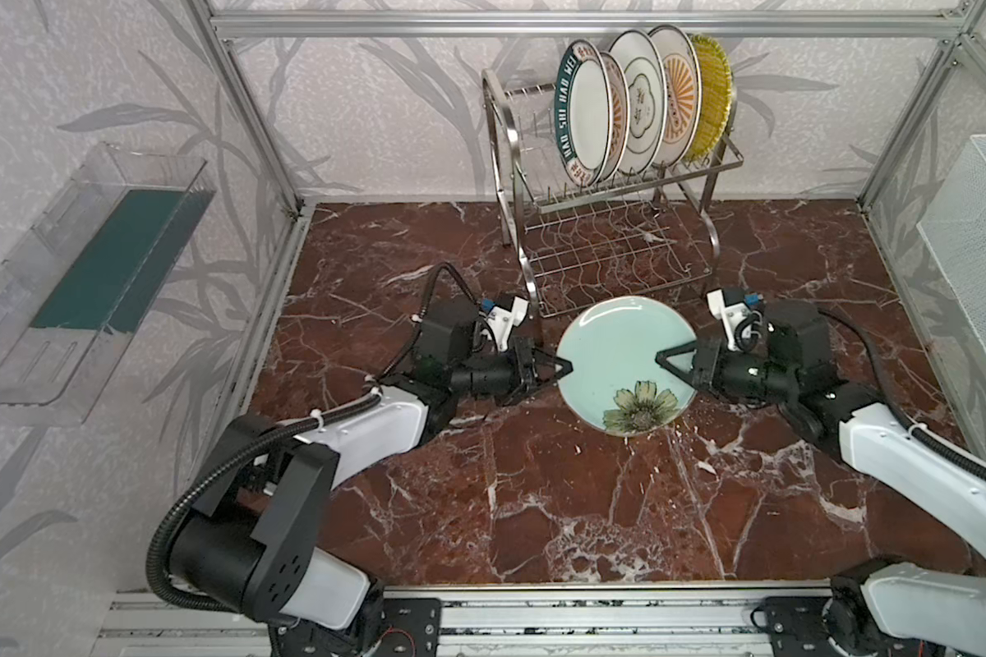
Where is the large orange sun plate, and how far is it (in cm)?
(678, 61), 84.5 cm
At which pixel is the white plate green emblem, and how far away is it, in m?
(641, 58), 0.842 m
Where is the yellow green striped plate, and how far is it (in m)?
(713, 74), 0.850 m
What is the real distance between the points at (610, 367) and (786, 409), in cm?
24.1
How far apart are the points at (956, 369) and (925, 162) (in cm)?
37.5
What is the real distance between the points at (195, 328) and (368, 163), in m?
0.44
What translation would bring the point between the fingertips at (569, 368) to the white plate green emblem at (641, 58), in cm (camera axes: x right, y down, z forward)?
9.9, -43.2, -0.2
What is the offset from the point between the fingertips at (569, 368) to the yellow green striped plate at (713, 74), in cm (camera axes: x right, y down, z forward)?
20.2, -41.2, 0.6
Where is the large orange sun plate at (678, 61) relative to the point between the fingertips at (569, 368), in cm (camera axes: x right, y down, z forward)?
15.2, -42.9, 0.1
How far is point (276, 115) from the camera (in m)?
1.12
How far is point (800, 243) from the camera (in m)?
1.18
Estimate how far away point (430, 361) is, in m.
0.71
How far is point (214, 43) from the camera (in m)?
0.97
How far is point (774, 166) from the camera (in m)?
1.24
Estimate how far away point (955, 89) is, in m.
1.03
